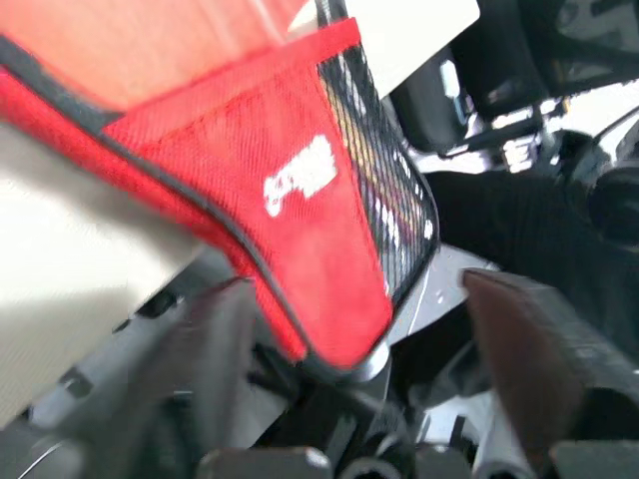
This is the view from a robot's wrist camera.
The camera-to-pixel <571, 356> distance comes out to 0.064m.
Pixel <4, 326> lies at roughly 0.098m from the camera.
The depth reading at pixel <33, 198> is 0.103m.
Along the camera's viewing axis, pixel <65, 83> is 0.101m out.
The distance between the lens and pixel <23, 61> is 0.095m.
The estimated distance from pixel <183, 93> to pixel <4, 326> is 0.078m.
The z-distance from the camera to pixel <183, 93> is 0.116m.
